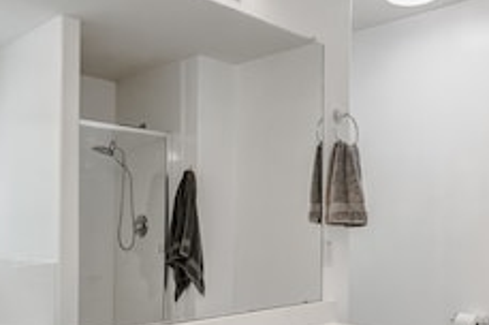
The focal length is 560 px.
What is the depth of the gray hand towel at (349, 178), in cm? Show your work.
Edges: (346, 141), (346, 228)
Actual span ≈ 37.7 cm
Apparent span = 228 − 141 = 87 px
Distance from the camera = focal length × actual span / apparent span = 560 × 37.7 / 87 = 242.7 cm
